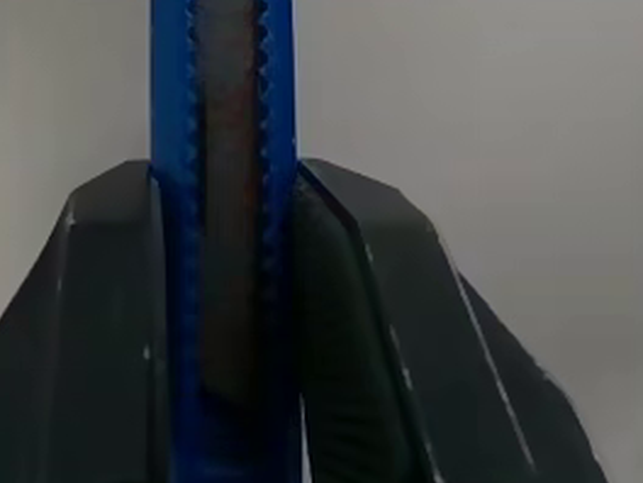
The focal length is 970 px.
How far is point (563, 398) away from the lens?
6.9 centimetres

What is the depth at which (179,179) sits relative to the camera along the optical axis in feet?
0.29

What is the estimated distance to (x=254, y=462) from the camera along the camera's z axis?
8.9 centimetres

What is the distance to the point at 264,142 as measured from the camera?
0.301 ft

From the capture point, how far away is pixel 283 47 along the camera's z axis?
0.09 m

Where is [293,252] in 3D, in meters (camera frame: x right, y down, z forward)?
(-0.003, 0.001, 0.090)

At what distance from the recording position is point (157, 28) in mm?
95

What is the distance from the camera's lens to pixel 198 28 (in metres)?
0.09

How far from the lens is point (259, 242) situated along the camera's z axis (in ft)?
0.29

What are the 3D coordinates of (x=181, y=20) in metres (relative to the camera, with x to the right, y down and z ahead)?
(-0.014, -0.022, 0.093)

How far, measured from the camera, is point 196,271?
0.09 meters

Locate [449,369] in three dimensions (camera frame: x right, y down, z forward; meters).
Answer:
(0.008, 0.008, 0.068)
